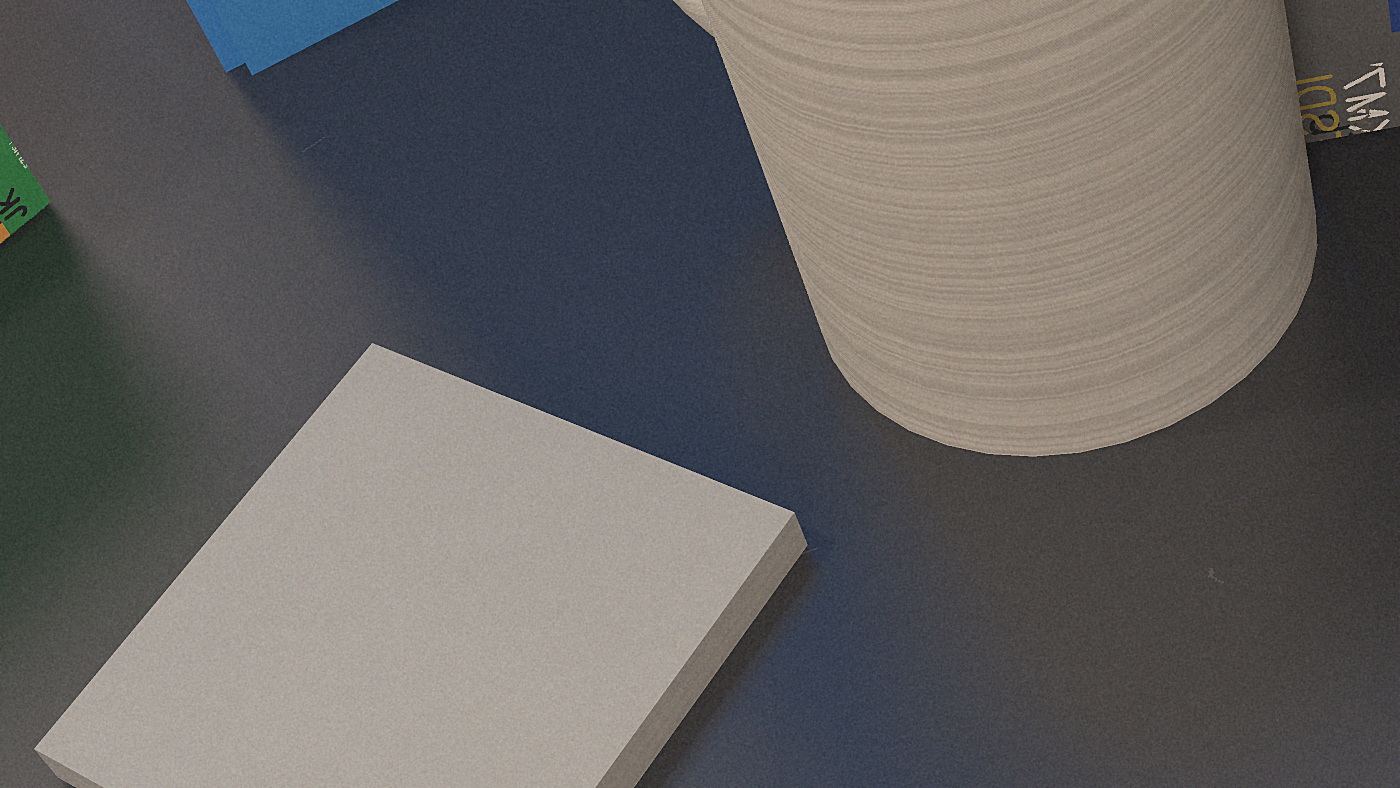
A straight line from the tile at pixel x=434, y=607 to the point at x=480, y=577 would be 0.3 in long.
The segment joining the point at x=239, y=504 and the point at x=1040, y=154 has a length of 5.0 in.
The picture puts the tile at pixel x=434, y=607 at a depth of 14.4 in.
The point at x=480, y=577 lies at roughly 14.4 in from the camera.
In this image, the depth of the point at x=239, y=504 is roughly 15.2 in.
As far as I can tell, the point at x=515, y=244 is 16.3 in from the camera.
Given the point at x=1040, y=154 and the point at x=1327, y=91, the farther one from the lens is the point at x=1327, y=91.
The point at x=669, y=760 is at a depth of 13.8 in.
